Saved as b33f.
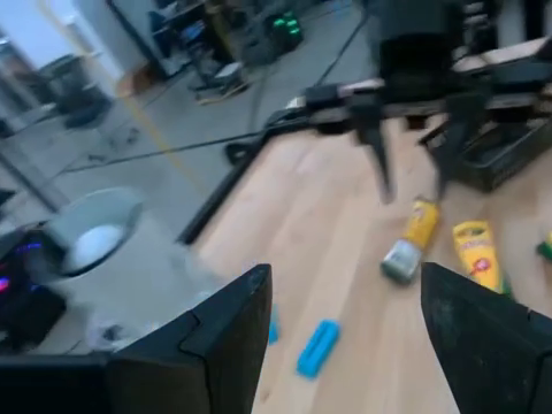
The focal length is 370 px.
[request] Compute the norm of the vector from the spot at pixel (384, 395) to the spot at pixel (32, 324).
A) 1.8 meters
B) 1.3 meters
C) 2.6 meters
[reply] C
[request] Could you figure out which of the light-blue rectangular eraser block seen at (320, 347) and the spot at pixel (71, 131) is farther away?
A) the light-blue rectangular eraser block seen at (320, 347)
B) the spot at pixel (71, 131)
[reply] B
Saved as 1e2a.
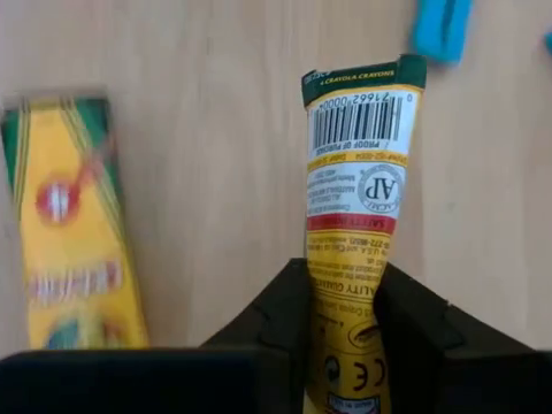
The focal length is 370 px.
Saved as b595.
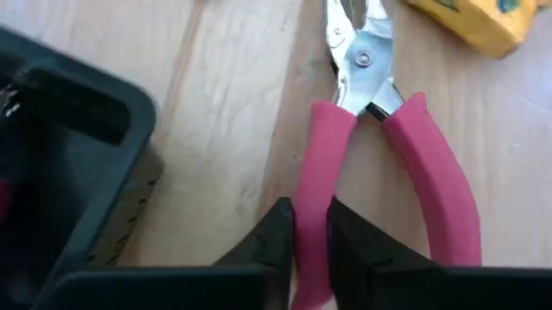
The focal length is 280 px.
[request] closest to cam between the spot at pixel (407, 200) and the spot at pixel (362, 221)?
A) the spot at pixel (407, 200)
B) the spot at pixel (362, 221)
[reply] B
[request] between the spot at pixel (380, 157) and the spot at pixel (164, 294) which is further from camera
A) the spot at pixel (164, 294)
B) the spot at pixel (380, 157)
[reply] B
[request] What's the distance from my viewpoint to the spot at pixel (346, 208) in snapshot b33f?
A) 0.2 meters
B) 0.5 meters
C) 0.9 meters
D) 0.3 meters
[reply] B
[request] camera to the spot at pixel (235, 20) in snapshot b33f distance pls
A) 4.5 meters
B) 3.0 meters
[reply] A
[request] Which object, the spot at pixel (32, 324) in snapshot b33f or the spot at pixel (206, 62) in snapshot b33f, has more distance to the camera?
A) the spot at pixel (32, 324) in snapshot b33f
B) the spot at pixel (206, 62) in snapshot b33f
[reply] B
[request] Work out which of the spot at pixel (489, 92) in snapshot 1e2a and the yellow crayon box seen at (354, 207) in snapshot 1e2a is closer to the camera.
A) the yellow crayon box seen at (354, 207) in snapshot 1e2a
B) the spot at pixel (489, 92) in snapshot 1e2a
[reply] A
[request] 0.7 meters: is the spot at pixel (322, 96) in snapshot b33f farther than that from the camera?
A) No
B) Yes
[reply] A
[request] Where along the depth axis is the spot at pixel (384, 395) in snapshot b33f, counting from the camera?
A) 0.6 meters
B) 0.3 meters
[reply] B
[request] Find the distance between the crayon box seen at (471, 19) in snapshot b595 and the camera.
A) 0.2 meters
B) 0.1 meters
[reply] B
